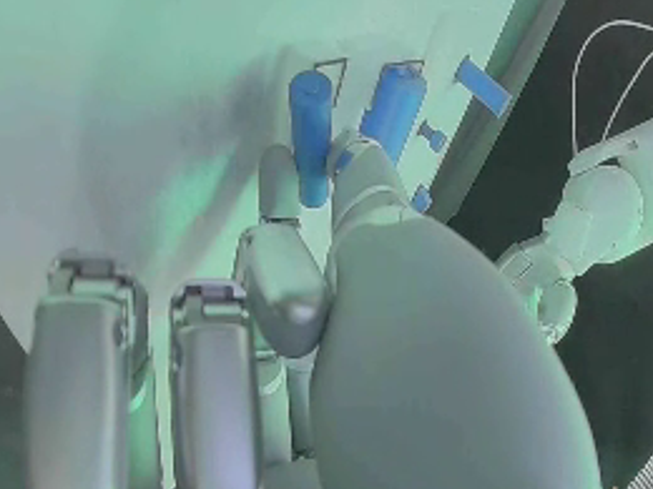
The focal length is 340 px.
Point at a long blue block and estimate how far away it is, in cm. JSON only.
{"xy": [388, 106], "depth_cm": 14.1}
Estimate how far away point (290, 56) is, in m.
0.113
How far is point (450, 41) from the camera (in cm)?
20.5
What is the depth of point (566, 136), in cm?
58.4
